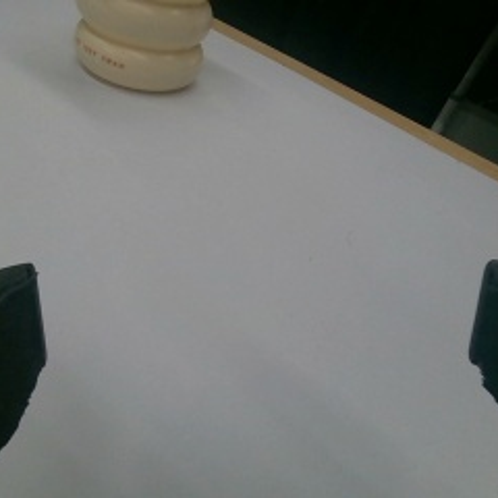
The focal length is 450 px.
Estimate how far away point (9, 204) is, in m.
0.224
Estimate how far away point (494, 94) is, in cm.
150.3
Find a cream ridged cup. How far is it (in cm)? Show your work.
Position in the image: (140, 36)
Edge pixels: (77, 45), (200, 45)
Size in the image = 200 − 77 = 123 px
Physical size ≈ 9.2 cm
Depth = focal length × physical size / size in the image = 450 × 9.2 / 123 = 33.7 cm
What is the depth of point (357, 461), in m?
0.168
